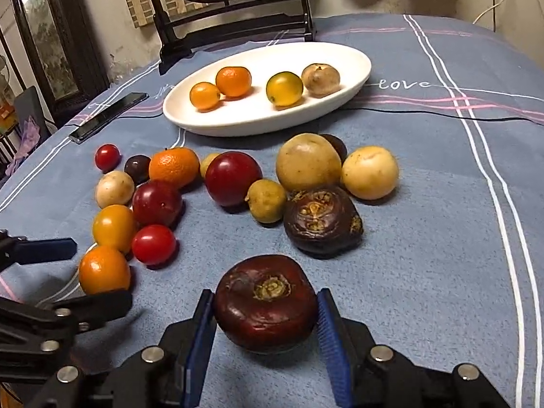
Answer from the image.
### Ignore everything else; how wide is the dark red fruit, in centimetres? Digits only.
3.8

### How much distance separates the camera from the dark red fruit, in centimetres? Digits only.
10.7

